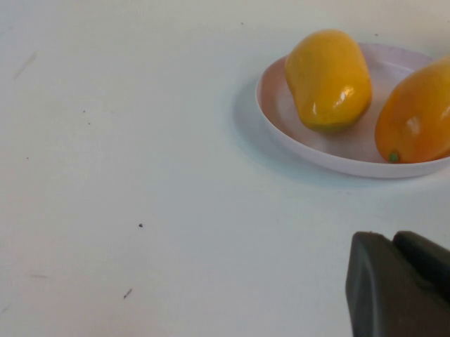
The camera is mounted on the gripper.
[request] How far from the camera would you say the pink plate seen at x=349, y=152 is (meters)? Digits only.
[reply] 0.321
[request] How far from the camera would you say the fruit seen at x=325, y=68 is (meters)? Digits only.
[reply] 0.305
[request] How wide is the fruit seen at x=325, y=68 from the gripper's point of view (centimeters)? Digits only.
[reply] 5.7
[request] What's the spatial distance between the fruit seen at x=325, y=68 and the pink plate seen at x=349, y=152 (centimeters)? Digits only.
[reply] 6.5
